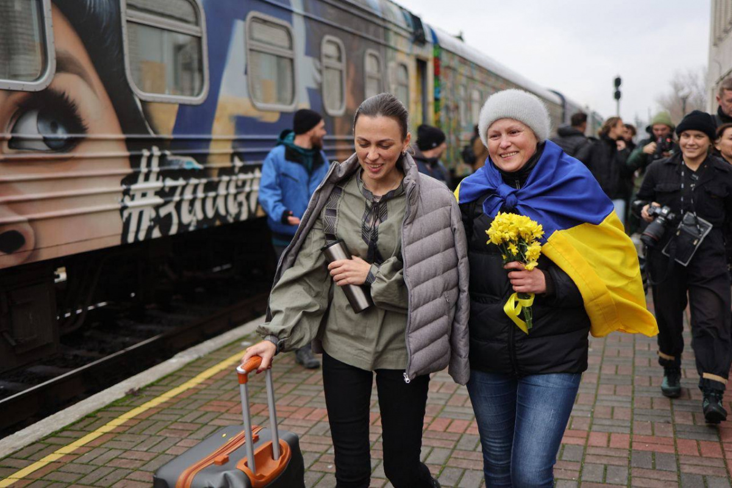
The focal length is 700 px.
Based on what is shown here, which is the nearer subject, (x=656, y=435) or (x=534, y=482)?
(x=534, y=482)

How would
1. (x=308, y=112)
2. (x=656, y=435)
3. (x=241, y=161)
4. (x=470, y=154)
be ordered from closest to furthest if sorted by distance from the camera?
(x=656, y=435)
(x=308, y=112)
(x=241, y=161)
(x=470, y=154)

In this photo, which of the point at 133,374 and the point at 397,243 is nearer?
the point at 397,243

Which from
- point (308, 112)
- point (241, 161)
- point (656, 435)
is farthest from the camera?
point (241, 161)

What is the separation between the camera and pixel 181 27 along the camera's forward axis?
6000 mm

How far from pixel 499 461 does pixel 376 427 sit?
1.71 metres

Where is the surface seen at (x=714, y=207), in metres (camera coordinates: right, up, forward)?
(2.08, 0.22, 4.19)

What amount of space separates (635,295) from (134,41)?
4.48 m

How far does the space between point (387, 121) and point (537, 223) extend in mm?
615

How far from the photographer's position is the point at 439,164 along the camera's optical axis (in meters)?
6.65

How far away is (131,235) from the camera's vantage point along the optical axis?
216 inches

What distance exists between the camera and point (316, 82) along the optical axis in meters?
8.12

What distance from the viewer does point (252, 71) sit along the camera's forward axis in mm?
6961

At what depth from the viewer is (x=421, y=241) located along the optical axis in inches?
95.0

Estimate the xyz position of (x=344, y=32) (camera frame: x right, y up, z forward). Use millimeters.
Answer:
(-266, 2600, 8641)

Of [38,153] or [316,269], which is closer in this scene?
[316,269]

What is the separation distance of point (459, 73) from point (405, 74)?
3.16m

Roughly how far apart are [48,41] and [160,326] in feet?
9.72

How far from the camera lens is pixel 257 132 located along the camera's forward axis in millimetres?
7047

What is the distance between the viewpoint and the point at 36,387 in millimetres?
4730

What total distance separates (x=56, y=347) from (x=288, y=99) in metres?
3.71

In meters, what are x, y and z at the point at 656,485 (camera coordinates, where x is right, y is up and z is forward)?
(1.40, -1.16, 3.38)

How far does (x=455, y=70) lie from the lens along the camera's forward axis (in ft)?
44.5
